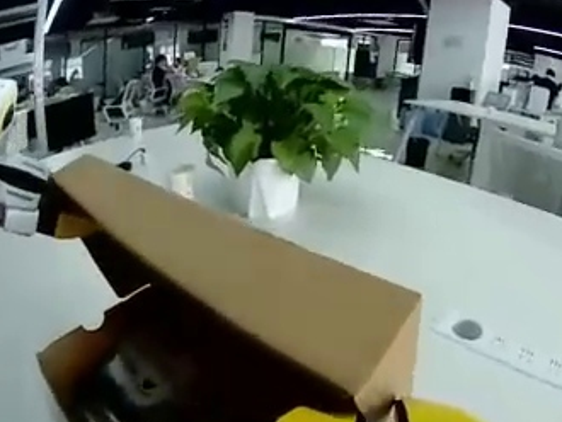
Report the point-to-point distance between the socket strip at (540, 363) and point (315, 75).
Around 0.59 metres
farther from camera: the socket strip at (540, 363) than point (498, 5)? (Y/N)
N
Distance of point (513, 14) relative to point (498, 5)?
Around 0.83 metres
